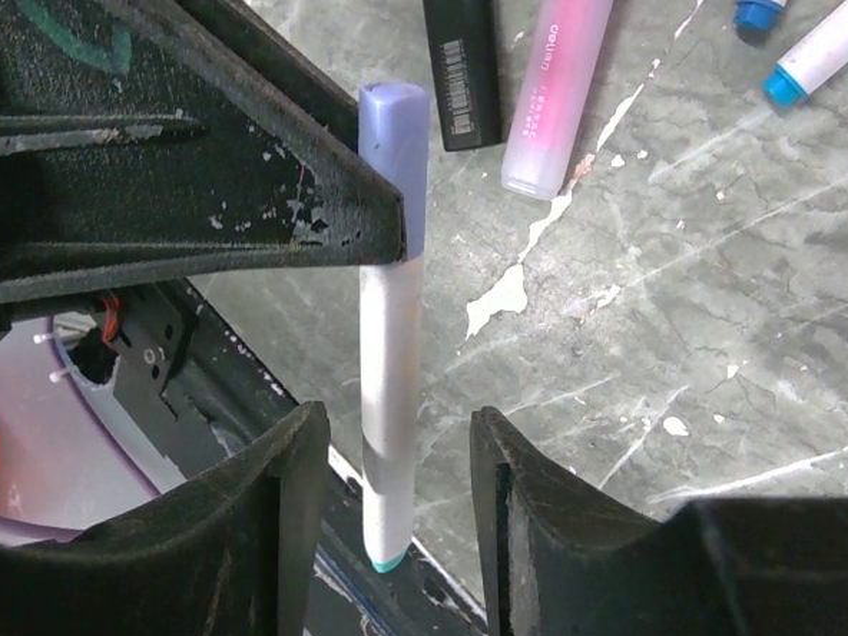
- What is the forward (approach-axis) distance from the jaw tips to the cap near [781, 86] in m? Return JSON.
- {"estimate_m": 0.088}
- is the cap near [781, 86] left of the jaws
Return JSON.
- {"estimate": false}
